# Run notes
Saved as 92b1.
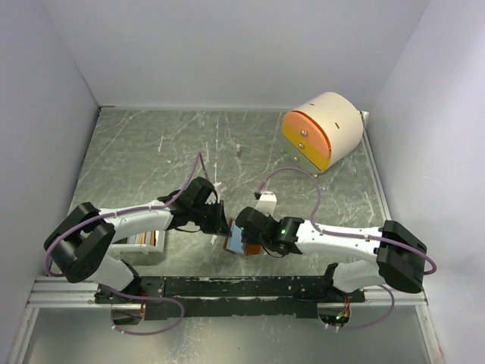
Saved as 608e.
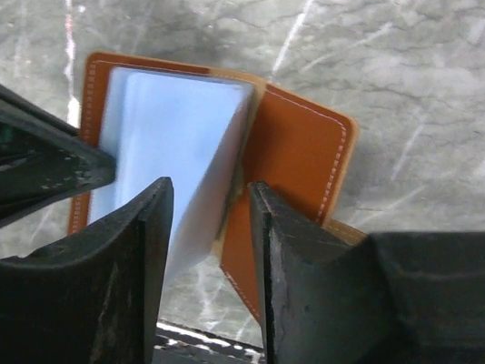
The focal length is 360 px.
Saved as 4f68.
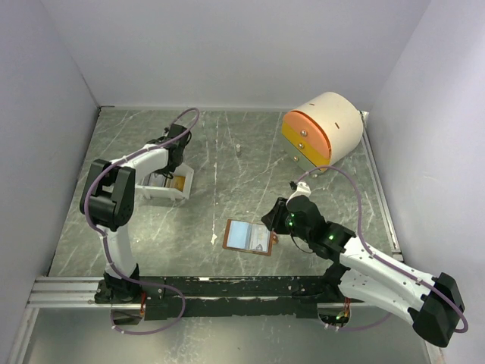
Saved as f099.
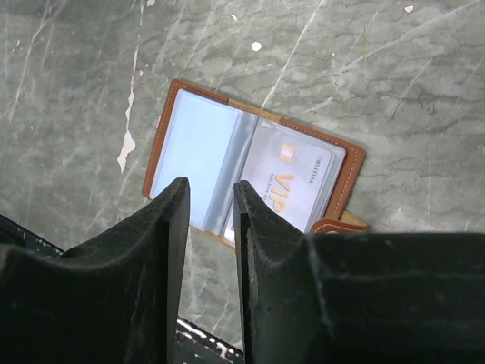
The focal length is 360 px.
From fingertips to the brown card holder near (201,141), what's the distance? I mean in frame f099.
about 4.7in

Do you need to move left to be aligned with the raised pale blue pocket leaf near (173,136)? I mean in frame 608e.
yes

